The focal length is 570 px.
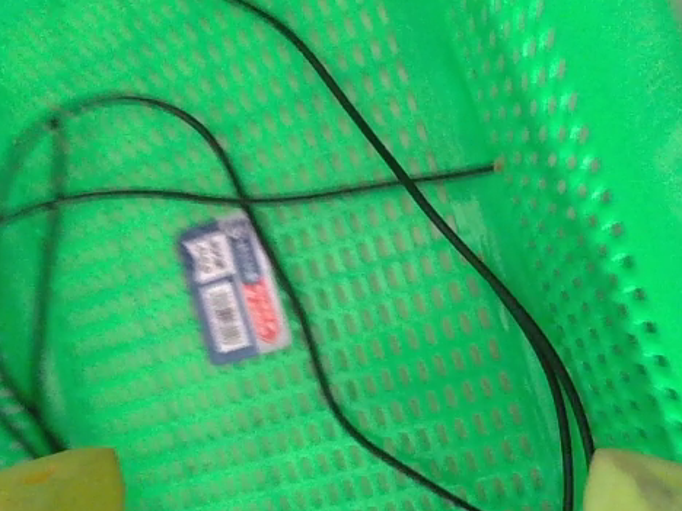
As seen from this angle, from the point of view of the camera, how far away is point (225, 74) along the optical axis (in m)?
0.223

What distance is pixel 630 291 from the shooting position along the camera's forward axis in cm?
11.9

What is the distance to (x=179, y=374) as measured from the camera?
8.89 inches

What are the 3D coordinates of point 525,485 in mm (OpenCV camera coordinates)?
(64, 79, 193)

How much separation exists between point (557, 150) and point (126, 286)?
0.565ft

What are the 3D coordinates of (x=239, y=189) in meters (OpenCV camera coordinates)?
(-0.038, -0.025, 0.218)

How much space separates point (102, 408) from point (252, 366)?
0.069 metres

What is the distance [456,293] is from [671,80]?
110 mm

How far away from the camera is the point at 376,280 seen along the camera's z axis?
20.8 centimetres

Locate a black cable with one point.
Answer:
[541,355]

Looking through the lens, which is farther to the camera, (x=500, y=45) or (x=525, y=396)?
(x=525, y=396)

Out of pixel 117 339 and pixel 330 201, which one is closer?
pixel 330 201

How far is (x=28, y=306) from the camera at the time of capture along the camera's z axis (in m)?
0.240

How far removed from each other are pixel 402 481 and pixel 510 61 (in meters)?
0.145

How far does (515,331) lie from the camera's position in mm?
195

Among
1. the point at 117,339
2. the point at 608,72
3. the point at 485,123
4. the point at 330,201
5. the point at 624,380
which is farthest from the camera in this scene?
the point at 117,339

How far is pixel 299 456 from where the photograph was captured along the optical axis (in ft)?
0.703

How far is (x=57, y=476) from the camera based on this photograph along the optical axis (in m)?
0.079
